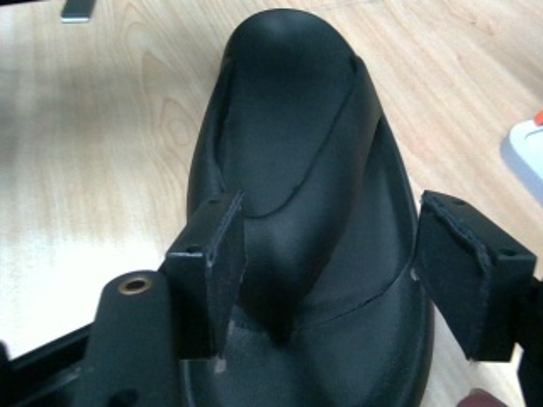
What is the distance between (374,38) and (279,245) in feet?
0.73

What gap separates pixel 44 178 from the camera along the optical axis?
0.689 feet

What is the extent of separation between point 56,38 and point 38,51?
0.060 feet

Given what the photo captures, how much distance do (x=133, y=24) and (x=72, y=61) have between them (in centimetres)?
5.9

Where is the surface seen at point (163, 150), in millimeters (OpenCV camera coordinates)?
(-64, -32, 226)

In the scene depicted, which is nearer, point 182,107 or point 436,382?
point 436,382

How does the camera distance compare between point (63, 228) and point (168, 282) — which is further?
point (63, 228)

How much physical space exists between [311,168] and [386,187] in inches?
1.92

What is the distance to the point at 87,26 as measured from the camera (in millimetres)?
291

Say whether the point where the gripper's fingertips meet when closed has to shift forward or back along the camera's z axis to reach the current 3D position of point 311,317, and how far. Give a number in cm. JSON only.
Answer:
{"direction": "forward", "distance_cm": 5.7}

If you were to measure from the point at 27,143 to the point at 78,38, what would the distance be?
0.10m

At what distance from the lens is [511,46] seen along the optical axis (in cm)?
30.0

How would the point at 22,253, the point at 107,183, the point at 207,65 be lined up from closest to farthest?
the point at 22,253
the point at 107,183
the point at 207,65

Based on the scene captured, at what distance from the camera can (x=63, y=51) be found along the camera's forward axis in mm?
272

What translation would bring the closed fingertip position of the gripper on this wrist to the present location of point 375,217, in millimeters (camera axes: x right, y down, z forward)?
(40, 1, 83)

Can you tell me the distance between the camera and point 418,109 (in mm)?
253

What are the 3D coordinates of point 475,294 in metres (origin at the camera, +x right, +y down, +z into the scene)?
(0.041, 0.018, 0.072)

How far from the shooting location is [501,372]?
0.16 meters

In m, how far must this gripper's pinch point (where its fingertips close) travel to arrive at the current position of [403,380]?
0.09

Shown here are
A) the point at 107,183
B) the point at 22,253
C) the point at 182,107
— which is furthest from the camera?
the point at 182,107

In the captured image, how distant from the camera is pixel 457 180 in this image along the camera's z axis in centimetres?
21.9

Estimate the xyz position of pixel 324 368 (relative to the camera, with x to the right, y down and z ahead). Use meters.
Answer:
(0.023, 0.071, 0.158)

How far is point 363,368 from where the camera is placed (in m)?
0.16

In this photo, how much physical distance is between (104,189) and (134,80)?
0.09 meters

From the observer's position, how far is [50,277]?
17.9 centimetres

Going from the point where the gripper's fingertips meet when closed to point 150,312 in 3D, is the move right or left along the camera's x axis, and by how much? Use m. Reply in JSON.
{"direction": "left", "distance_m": 0.036}

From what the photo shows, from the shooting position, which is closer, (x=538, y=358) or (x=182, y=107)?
(x=538, y=358)
